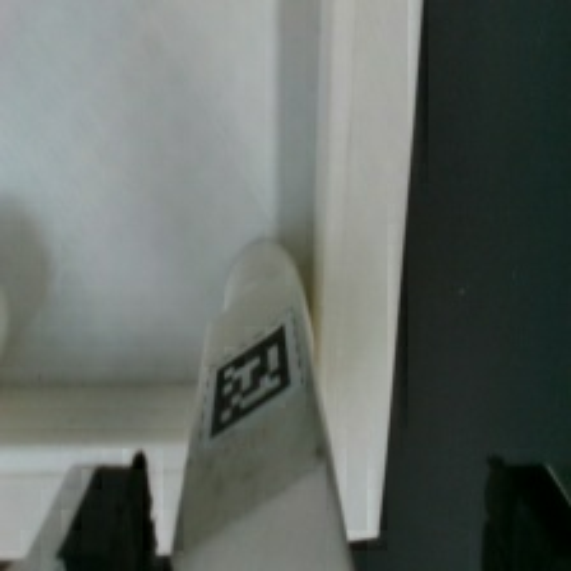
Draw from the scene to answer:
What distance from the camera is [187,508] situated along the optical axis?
8.1 centimetres

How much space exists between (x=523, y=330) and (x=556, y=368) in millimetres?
22

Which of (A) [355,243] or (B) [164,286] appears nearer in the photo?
(A) [355,243]

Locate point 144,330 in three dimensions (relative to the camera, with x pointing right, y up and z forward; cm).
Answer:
(-5.8, -1.1, 16.2)

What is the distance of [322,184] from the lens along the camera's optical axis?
14.2 cm

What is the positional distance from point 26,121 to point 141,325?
57 mm

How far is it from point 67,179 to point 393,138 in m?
0.116

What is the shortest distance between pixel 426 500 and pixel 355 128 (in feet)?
0.382

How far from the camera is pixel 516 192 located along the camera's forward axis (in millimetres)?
166

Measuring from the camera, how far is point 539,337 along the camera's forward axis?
180 millimetres

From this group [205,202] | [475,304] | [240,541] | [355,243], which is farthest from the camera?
[475,304]

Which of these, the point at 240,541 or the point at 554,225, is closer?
the point at 240,541

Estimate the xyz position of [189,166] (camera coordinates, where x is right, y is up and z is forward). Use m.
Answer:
(-0.037, 0.024, 0.151)

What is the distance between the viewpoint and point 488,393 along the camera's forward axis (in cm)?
18.4

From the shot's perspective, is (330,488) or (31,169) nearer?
(330,488)

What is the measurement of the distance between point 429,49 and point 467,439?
10.2cm

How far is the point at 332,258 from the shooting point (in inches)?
5.28

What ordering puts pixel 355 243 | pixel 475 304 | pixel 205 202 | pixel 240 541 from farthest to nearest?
pixel 475 304 → pixel 205 202 → pixel 355 243 → pixel 240 541

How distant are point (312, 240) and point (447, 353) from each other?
0.068m

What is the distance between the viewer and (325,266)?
0.135m

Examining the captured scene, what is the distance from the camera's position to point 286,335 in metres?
0.108

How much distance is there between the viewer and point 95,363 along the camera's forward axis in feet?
0.533

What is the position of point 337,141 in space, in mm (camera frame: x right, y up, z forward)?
(15, 25, 127)
